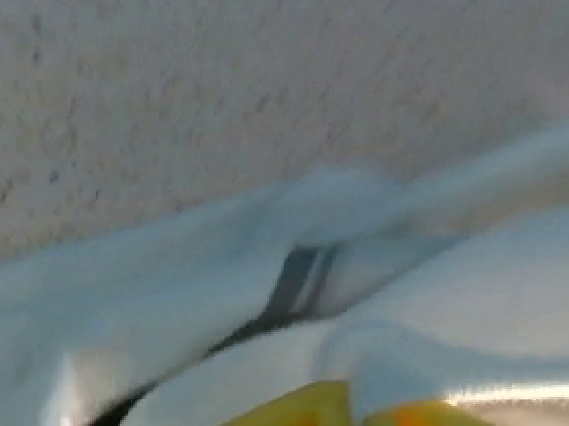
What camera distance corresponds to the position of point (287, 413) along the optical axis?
0.277 feet

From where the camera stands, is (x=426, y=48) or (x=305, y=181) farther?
(x=426, y=48)

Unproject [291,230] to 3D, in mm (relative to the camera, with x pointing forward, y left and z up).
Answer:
(258, -3, -5)

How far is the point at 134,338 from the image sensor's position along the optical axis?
22.3 centimetres

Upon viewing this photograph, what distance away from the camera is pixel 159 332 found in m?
0.224

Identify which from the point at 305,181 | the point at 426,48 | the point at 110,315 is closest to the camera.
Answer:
the point at 110,315

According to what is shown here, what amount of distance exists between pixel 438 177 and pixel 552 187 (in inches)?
1.73

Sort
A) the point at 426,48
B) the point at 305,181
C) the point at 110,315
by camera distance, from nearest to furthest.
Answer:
1. the point at 110,315
2. the point at 305,181
3. the point at 426,48

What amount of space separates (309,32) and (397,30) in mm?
37

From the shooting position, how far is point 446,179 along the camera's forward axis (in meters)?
0.278

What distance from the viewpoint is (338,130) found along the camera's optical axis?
277 millimetres

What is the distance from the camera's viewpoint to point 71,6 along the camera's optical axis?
0.259 meters

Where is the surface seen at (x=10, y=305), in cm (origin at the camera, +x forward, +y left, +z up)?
(23.4, 8.0, -2.7)

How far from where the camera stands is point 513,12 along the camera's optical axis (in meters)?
0.312

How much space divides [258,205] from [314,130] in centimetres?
3.6

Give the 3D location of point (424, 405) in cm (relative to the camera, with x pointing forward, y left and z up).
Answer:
(8.4, -1.5, -2.1)

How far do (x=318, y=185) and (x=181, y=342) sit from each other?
76 millimetres

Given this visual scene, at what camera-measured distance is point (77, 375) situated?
219mm

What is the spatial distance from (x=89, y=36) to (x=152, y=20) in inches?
0.87

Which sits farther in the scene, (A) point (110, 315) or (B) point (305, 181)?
(B) point (305, 181)

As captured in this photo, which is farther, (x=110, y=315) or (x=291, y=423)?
(x=110, y=315)

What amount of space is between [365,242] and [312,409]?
0.174 meters

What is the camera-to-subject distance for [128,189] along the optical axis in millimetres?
252
